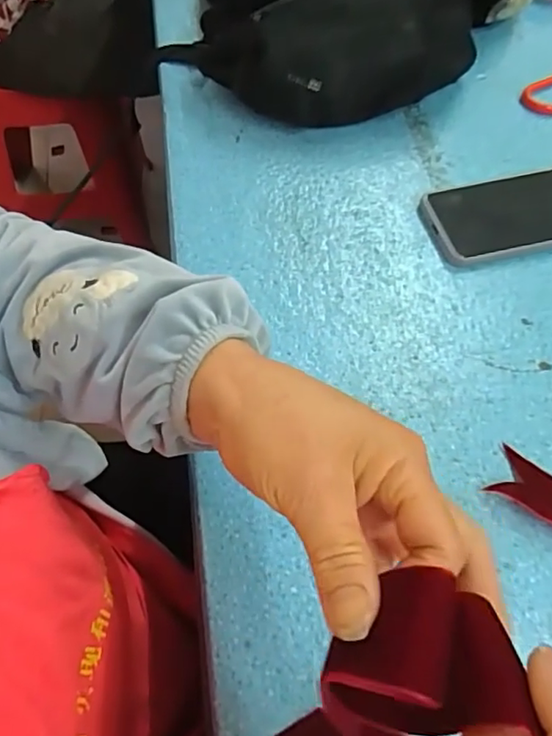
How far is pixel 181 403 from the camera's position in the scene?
0.853 ft

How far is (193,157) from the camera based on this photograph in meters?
0.538

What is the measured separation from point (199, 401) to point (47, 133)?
4.682ft

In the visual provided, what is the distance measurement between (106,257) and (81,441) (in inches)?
7.75

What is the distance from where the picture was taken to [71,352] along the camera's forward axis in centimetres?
27.9

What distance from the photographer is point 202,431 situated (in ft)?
0.858

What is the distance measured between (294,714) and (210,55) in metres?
0.531

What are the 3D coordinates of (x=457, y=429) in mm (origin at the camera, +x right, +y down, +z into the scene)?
(123, 40, 427)

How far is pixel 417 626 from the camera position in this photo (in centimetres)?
19.9

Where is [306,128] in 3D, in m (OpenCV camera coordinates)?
(0.025, -0.240, 0.556)

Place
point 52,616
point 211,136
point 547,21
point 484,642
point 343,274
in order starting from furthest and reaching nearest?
point 547,21 → point 211,136 → point 343,274 → point 52,616 → point 484,642

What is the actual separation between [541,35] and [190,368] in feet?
2.093

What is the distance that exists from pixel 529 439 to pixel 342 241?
209 millimetres

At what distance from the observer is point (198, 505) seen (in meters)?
0.383

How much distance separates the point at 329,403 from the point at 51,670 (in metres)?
0.179

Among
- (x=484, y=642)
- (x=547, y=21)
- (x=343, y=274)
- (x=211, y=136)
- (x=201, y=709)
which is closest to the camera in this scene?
(x=484, y=642)

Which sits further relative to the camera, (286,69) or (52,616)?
(286,69)

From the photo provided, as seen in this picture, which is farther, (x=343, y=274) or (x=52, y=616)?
(x=343, y=274)

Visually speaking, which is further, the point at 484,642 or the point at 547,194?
the point at 547,194

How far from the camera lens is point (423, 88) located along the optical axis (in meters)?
0.530

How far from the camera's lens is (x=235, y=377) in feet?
0.793

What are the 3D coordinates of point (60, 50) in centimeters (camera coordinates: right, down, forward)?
(-31.9, -46.9, 77.2)

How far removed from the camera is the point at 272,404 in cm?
22.8
